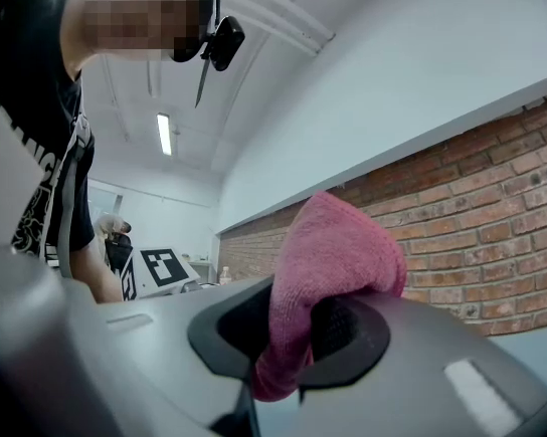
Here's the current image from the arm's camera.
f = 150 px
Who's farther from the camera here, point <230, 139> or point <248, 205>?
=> point <230, 139>
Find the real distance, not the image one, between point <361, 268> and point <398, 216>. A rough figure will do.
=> 60cm
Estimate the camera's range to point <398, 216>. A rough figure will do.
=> 48cm
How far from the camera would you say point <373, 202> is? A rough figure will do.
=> 58cm
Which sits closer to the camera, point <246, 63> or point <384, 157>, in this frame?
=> point <384, 157>
